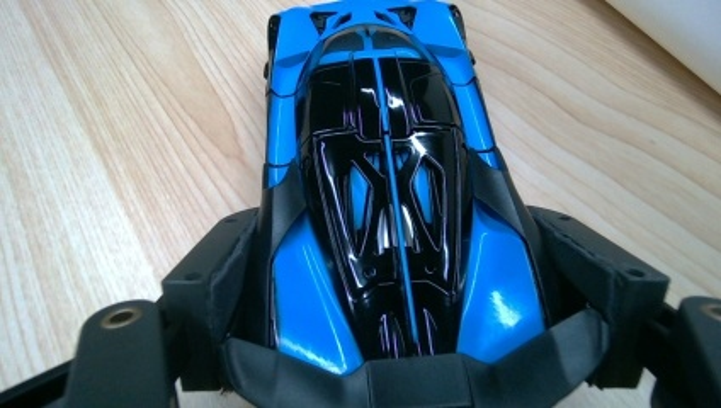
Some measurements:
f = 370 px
Where along the depth axis is the spot at (133, 315), counting from the camera, in cm?
5.7

Figure out the depth difference between the spot at (517, 128) and the closer spot at (255, 262)
I need it in cm.
5.9

the depth at the spot at (630, 342), in cm?
6.2

I'd like the distance from the camera to the spot at (291, 369). I need it in cm.
5.5

How far back from the lens is the spot at (322, 345), in cm?
6.3

The spot at (529, 230) and the spot at (322, 345): distance, in cm?
4.7

